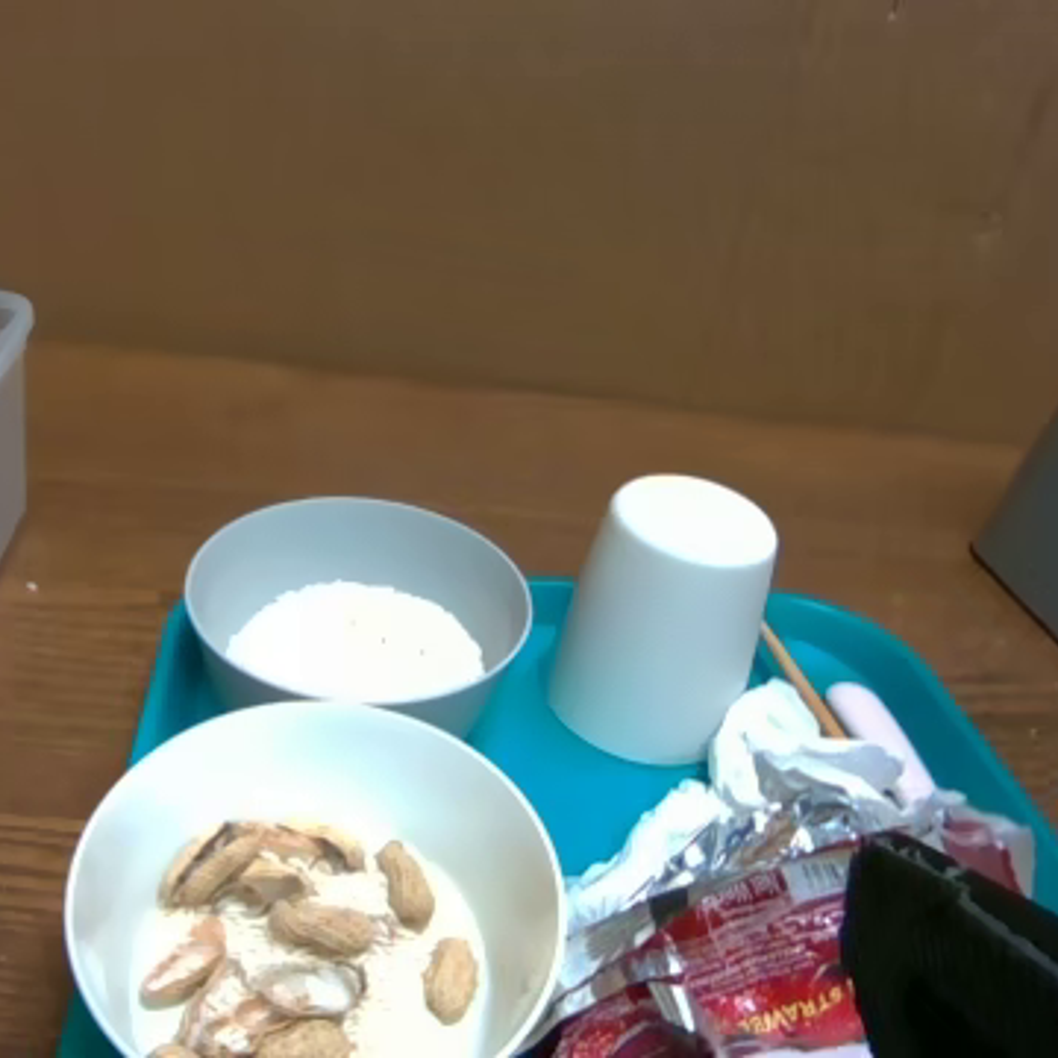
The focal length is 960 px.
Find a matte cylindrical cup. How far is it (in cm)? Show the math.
Location: (648, 680)
Edges: (623, 757), (709, 482)
Apparent size = √((709 - 623)² + (757 - 482)²) = 288 px
True size ≈ 10.1 cm
Distance = focal length × true size / apparent size = 960 × 10.1 / 288 = 33.7 cm
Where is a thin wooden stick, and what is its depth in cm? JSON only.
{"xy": [806, 692], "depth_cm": 35.0}
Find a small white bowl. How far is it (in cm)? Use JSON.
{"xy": [327, 762], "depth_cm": 28.3}
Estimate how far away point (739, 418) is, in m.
0.615
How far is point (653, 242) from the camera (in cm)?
56.5
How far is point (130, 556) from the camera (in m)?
0.417
